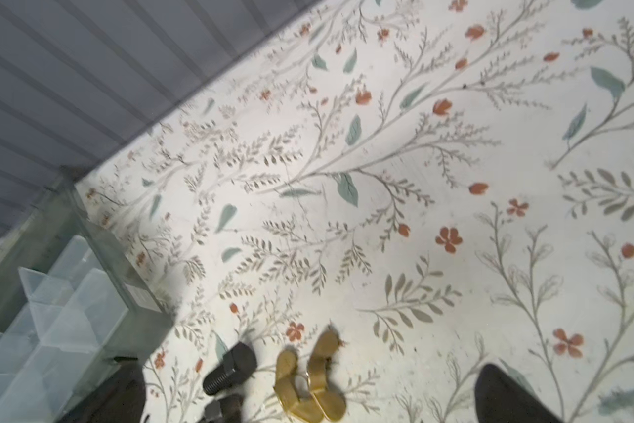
[request] Along the direction of approach, how far does the short black steel hex-head bolt seen at [236, 366] lie ahead of the tips?
[reply] About 9.8 cm
[request] Am I to the right of the short black steel hex-head bolt seen at [236, 366], meaning I should slide left?
[reply] Yes
